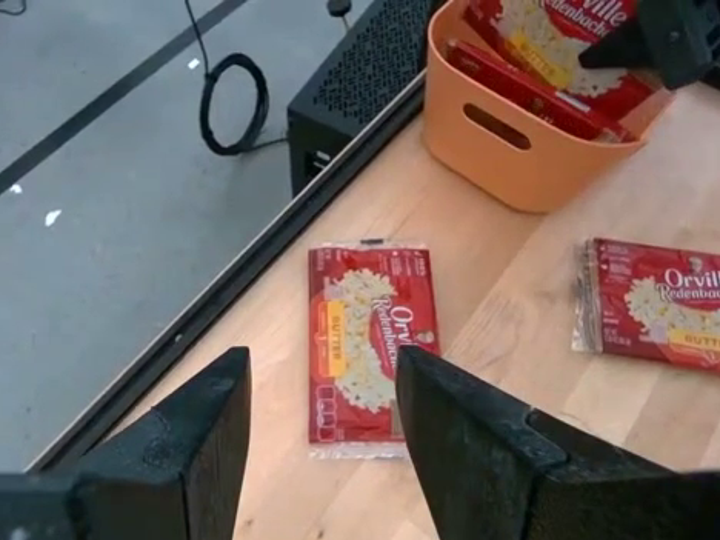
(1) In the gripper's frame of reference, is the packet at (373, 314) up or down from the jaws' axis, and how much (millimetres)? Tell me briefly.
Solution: It's 105 millimeters down.
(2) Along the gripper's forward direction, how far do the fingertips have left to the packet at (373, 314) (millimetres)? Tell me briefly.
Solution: Looks like 270 millimeters.
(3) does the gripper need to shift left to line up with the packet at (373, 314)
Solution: no
